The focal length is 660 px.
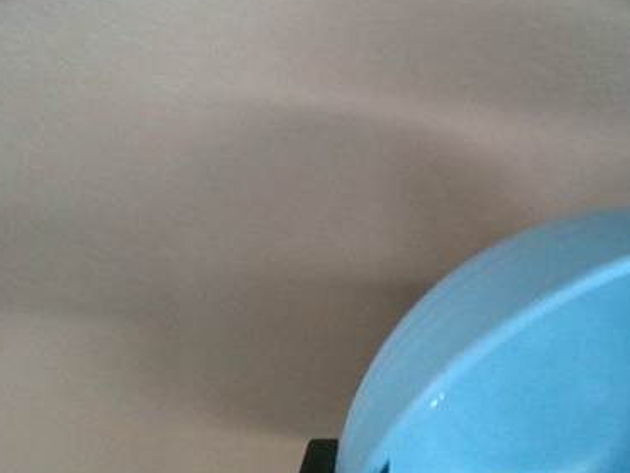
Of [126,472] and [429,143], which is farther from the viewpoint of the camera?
[126,472]

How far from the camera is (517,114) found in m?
0.219

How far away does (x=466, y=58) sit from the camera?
0.214 m

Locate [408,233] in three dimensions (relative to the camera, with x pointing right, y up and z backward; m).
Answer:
(0.034, 0.001, -0.237)

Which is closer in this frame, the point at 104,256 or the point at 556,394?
the point at 556,394

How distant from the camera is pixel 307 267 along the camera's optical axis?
9.63 inches

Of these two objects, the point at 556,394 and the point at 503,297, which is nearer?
the point at 503,297

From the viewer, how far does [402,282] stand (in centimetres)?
24.4

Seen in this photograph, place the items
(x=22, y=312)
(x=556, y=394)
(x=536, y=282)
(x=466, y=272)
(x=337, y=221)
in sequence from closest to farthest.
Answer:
(x=536, y=282)
(x=466, y=272)
(x=556, y=394)
(x=337, y=221)
(x=22, y=312)

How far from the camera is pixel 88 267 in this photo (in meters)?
0.252

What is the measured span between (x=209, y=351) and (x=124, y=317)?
0.034 meters

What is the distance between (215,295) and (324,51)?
0.323ft

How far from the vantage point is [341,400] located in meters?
0.265

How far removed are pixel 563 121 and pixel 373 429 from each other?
0.143 m

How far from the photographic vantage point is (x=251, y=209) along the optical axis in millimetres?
238

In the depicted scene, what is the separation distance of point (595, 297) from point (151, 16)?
0.160 metres

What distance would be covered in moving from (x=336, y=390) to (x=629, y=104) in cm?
15.4

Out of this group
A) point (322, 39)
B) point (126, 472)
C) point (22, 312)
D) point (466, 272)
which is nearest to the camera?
point (466, 272)

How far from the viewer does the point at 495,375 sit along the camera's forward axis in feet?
0.556

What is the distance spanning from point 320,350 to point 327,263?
3.7 cm

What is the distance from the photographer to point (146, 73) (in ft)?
0.735

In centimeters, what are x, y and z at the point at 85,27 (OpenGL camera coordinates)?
(-7.3, 6.7, -22.1)

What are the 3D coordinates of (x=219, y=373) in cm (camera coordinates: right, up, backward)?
(-3.8, -5.5, -26.5)
